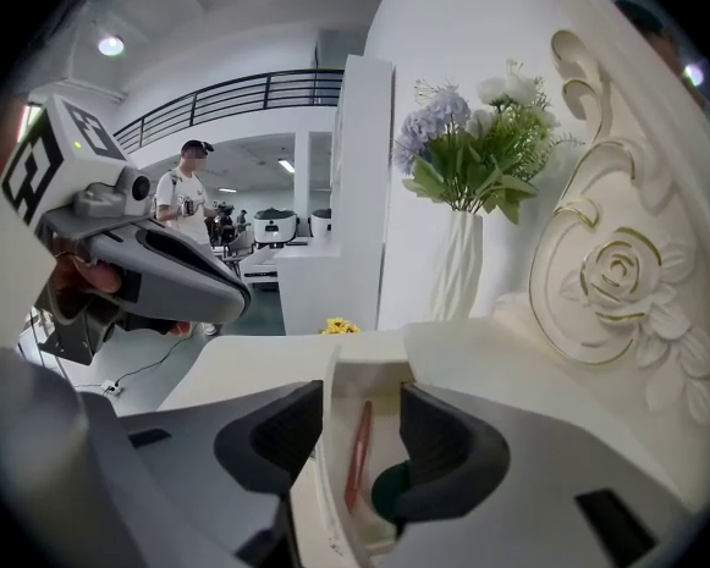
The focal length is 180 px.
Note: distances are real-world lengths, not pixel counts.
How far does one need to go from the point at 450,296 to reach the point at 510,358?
0.096 m

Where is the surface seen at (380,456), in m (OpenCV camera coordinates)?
(0.022, 0.151, 0.123)

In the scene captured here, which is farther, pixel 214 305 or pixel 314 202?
pixel 314 202

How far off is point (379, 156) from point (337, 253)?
1.848ft

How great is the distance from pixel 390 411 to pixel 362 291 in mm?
915

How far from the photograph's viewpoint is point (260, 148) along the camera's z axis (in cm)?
260.4

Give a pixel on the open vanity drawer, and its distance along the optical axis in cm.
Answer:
[385,429], 14.3 cm

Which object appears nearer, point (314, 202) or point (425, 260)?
point (425, 260)

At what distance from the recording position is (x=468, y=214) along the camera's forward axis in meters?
0.182

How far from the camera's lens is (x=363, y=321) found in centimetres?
114.5

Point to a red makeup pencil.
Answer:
[357, 456]

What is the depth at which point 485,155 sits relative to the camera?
145 mm

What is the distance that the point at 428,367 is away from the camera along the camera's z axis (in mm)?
124

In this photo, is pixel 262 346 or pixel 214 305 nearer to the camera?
pixel 214 305

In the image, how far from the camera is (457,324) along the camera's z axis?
18.5 cm

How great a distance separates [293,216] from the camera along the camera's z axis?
217.4 cm

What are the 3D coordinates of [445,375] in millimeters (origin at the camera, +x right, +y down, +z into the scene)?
(65, 66, 116)

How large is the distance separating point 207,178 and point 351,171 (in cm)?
413.7

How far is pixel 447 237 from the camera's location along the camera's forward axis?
0.655 ft
